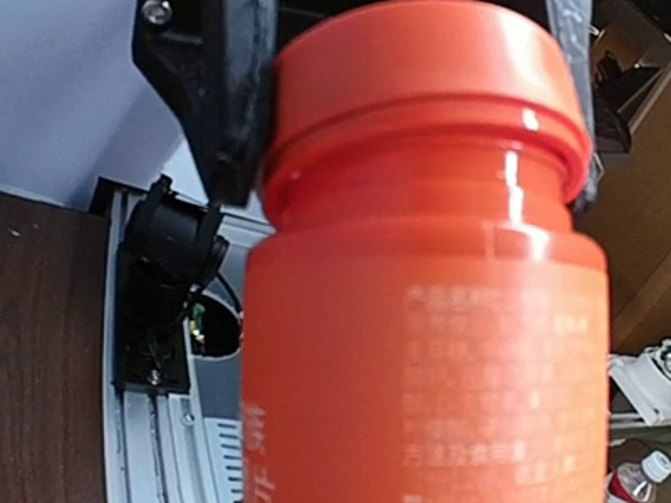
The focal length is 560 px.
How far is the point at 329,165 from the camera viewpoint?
6.6 centimetres

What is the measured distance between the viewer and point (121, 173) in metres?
0.674

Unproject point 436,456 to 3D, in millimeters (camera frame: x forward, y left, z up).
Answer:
(53, -10, -20)

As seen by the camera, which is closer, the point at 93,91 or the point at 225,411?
the point at 225,411

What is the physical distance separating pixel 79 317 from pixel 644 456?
0.822 meters

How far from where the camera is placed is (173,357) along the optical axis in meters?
0.507

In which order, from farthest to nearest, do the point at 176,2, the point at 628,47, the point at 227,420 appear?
the point at 628,47 → the point at 227,420 → the point at 176,2

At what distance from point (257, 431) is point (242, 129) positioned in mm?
38

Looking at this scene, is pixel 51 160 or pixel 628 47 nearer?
pixel 51 160

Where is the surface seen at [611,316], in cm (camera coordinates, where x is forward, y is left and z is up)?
(248.5, -132.1, -32.1)

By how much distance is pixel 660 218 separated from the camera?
235.5 centimetres

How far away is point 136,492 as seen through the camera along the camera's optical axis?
389 millimetres

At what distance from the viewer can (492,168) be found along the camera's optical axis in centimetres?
6.1

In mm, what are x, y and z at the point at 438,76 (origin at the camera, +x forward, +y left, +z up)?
(60, -11, 20)

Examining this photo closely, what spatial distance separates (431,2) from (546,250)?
32 mm

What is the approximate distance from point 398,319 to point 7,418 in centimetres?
43.5

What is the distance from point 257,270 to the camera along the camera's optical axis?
6.9 centimetres

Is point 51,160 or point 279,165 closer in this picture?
point 279,165

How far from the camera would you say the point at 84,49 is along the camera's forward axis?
0.568 metres

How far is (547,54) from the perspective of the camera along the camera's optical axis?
0.065 meters

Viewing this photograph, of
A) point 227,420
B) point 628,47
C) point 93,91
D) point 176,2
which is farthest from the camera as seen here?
point 628,47

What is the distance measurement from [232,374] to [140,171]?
11.75 inches

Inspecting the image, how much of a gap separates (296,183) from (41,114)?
646 millimetres
